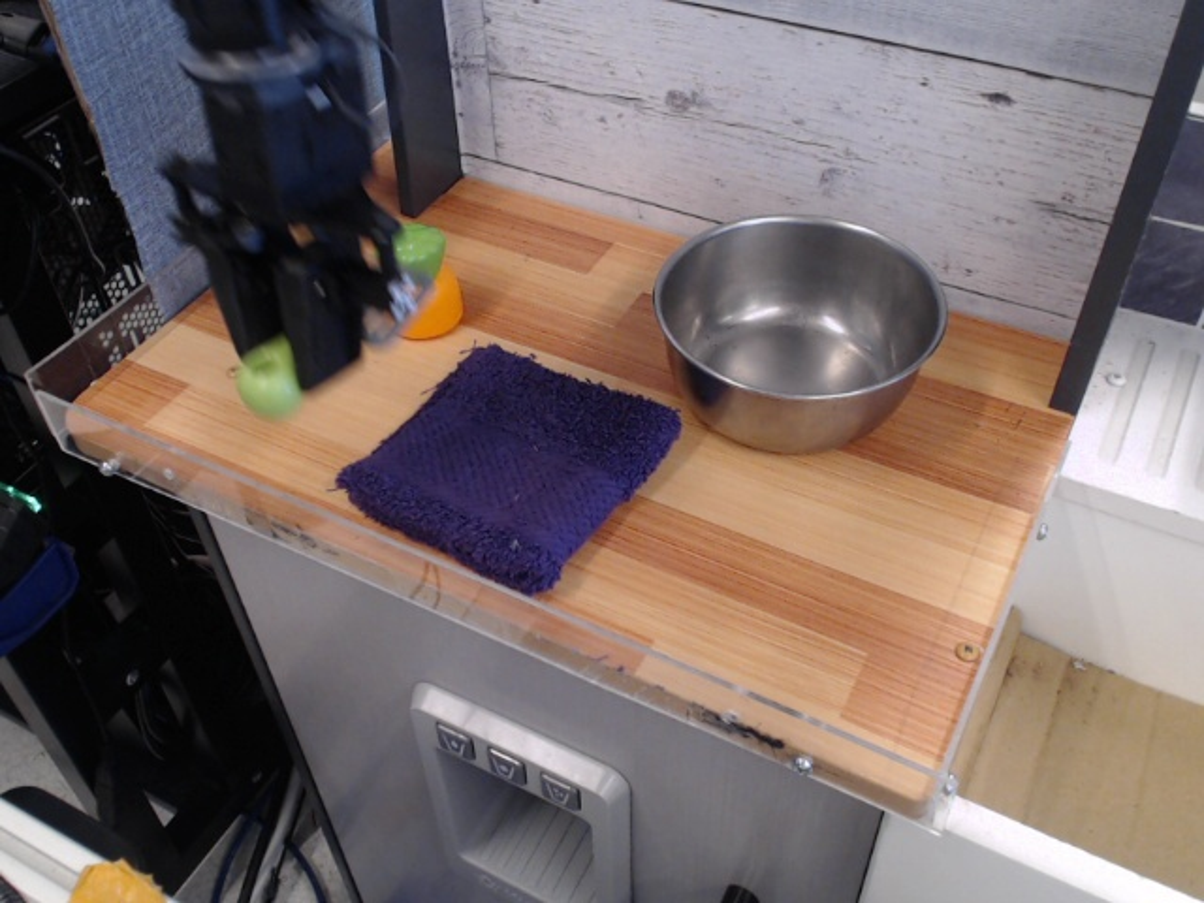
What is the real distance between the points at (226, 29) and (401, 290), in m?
0.091
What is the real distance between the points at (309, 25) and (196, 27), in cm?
3.8
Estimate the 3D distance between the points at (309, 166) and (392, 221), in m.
0.036
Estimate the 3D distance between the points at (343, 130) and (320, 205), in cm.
2.8
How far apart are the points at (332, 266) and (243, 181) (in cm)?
3.7
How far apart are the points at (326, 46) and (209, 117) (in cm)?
4.2
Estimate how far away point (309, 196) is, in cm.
36.7
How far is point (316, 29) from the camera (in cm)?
37.4
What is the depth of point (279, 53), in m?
0.337
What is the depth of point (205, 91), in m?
0.350
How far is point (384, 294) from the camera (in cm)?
36.1
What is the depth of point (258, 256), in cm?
38.6
